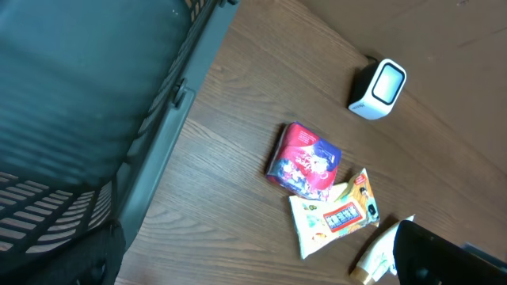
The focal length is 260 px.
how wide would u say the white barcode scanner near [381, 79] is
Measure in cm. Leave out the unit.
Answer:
10.4
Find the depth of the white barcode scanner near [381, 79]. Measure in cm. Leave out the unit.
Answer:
57.5
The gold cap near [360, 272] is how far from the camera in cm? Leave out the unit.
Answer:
57.2
